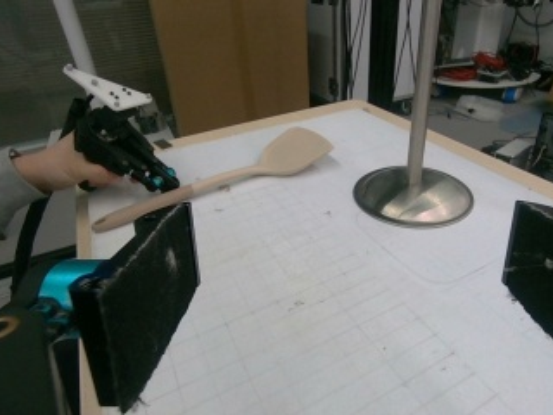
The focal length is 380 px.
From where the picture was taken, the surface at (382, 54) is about 154.2 cm away.
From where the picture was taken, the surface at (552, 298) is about 7.5 cm away.
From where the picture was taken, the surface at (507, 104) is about 267.4 cm away.
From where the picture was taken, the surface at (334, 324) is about 30.7 cm away.
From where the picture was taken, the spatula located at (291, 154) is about 55.3 cm away.
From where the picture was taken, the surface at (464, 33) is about 293.3 cm away.
